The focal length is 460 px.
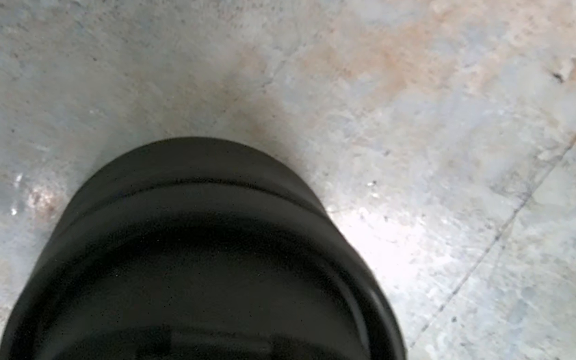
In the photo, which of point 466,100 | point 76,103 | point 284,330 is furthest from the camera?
point 466,100

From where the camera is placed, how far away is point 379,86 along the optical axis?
13.3 cm

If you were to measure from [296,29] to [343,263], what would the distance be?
58mm

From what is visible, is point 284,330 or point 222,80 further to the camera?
point 222,80

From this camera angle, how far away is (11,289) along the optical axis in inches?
5.17

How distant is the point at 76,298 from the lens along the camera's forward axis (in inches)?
3.48

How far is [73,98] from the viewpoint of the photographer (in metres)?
0.12

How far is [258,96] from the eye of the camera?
12.7 centimetres

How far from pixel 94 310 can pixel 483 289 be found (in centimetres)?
12.9

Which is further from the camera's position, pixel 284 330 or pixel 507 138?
pixel 507 138

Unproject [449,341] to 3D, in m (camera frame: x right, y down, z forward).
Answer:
(0.052, 0.050, 0.173)

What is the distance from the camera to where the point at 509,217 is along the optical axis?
158mm

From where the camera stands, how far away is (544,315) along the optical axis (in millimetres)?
175

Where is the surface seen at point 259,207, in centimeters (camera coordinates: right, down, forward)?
(-0.7, 0.5, 10.3)

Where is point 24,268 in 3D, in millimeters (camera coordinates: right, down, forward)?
(-81, 26, 130)

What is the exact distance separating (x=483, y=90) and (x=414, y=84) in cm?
2.0

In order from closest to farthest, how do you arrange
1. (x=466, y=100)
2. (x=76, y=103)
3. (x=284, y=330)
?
(x=284, y=330)
(x=76, y=103)
(x=466, y=100)

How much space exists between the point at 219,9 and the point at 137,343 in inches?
3.08

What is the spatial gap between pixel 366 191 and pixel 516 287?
0.06 m

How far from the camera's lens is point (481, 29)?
13.3cm

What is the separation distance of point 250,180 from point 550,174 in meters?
0.10

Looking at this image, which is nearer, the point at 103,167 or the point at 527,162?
the point at 103,167

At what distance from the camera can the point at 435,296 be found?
0.541 ft
